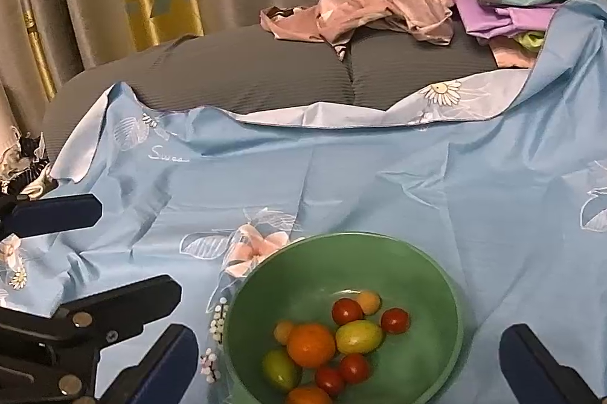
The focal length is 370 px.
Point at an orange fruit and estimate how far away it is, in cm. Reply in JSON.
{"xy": [312, 345], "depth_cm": 32.6}
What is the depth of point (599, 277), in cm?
39.2
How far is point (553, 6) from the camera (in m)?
0.483
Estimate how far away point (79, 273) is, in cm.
43.6
